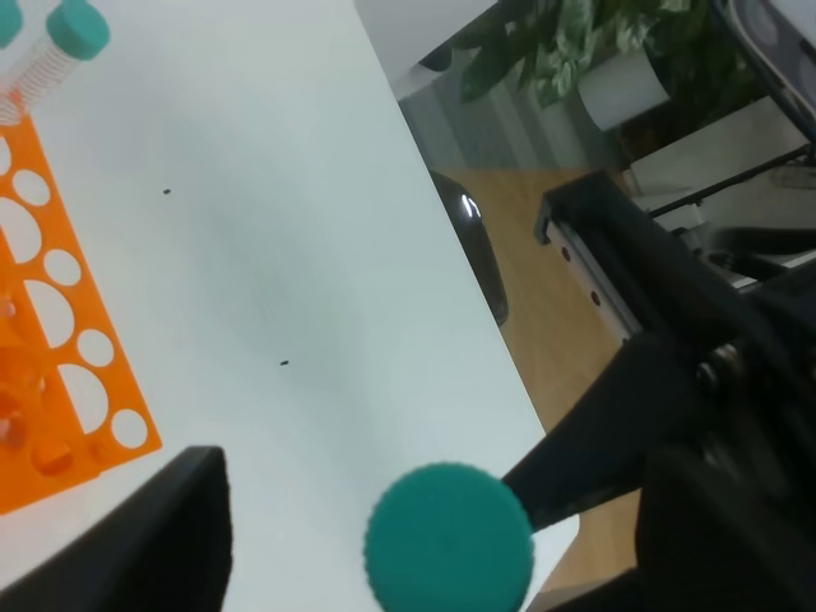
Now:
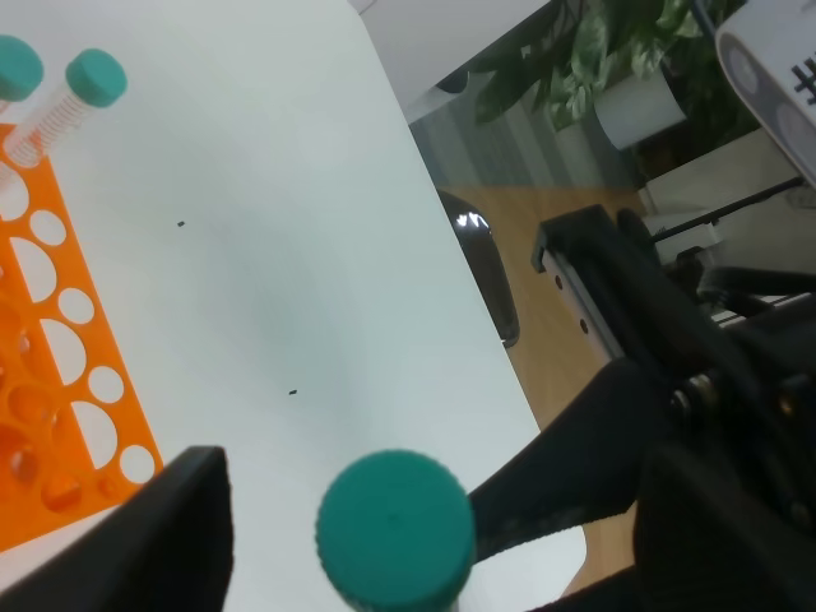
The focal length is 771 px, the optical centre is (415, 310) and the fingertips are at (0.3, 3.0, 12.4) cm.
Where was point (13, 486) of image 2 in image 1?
[2, 452]
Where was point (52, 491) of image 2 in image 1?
[43, 456]
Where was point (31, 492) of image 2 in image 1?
[21, 458]
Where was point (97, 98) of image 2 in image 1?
[79, 49]
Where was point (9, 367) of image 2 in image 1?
out of view
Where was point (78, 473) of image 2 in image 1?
[69, 438]
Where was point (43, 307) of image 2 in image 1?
[28, 268]
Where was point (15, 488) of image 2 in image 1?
[4, 455]
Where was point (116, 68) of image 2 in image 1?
[99, 18]
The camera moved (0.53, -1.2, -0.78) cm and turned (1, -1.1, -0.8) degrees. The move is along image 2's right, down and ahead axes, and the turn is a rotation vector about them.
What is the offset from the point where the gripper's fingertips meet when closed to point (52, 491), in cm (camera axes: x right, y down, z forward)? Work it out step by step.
Same point in image 1: (43, 456)
Lens distortion: small
Corrected for the turn = (43, 456) rotated by (-1, 1.1, 0.8) degrees = (58, 464)
Disparity in y = 464 - 491 = -27 px
Pixels from centre = 464 - 310 = 154 px
Depth = (focal length · move down - pixels from centre · move ahead) / disparity = (771 · (-1.2) - 154 · (-0.78)) / (-27) = (-925.2 - (-120.12)) / (-27) = -805.08 / (-27) = 29.8 cm
Right of the camera ≈ -13.8 cm
Down from the camera ≈ 6.9 cm
From the fingertips = (right, down, depth) - fingertips = (-13.8, 6.9, 29.8) - (0.3, 3.0, 12.4) = (-14.1, 3.9, 17.4) cm
Between the fingers? no
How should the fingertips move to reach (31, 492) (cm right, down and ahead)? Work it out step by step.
Same point in image 1: (21, 458)
Lens distortion: small
Corrected for the turn = (21, 458) rotated by (-1, 1.1, 0.8) degrees = (36, 465)
Disparity in y = 465 - 492 = -27 px
Pixels from centre = 465 - 310 = 155 px
Depth = (focal length · move down - pixels from centre · move ahead) / disparity = (771 · (-1.2) - 155 · (-0.78)) / (-27) = (-925.2 - (-120.9)) / (-27) = -804.3 / (-27) = 29.8 cm
Right of the camera ≈ -14.7 cm
Down from the camera ≈ 6.9 cm
From the fingertips = (right, down, depth) - fingertips = (-14.7, 6.9, 29.8) - (0.3, 3.0, 12.4) = (-15.0, 3.9, 17.4) cm
Between the fingers? no
